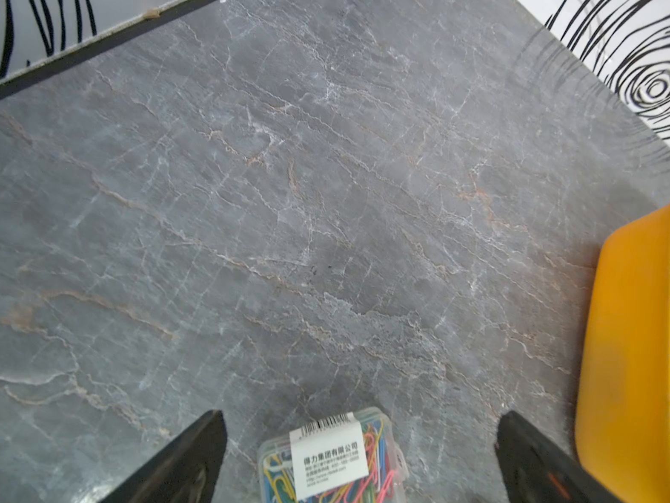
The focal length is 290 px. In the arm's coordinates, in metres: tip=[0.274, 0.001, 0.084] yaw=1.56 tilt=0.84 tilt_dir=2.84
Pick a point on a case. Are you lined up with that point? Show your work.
Case: pixel (331, 460)
Where the gripper would land if lowered straight down: (320, 394)
Gap right in the image ≈ 0.003 m
Gap up in the image ≈ -0.026 m
Image right, in the arm's axes = (cos(yaw), sin(yaw)) = (cos(1.56), sin(1.56)) = (0.011, 1.000)
Image up, in the arm's axes = (-sin(yaw), cos(yaw)) = (-1.000, 0.011)
Move = gap right × image right + gap up × image up = 0.003 × (0.011, 1.000) + (-0.026) × (-1.000, 0.011) = (0.026, 0.003) m
Target = tip + move = (0.274, 0.001) + (0.026, 0.003) = (0.300, 0.004) m
Distance to move = √(0.026² + 0.003²) = 0.026 m
Lined up (within 0.02 m)? 0.026 ≥ 0.02, so no
